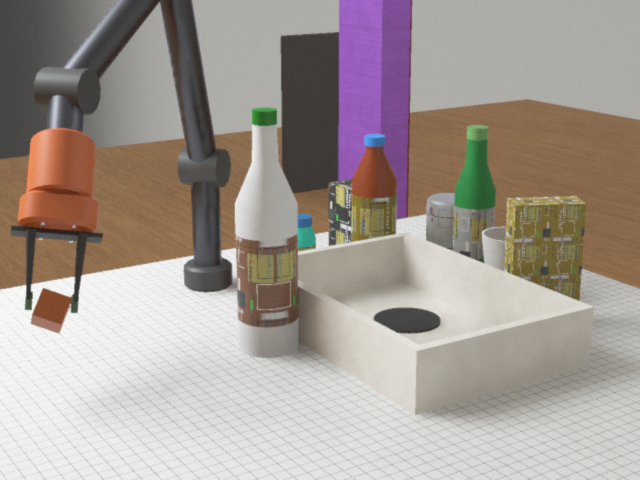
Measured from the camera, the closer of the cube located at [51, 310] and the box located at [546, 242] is the cube.
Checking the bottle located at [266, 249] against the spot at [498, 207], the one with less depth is the bottle located at [266, 249].
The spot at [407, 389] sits 4 ft from the camera.
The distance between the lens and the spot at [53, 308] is 4 ft.
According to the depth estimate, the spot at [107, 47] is 4 ft from the camera.
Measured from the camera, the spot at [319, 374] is 4 ft away.
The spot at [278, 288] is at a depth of 4 ft.
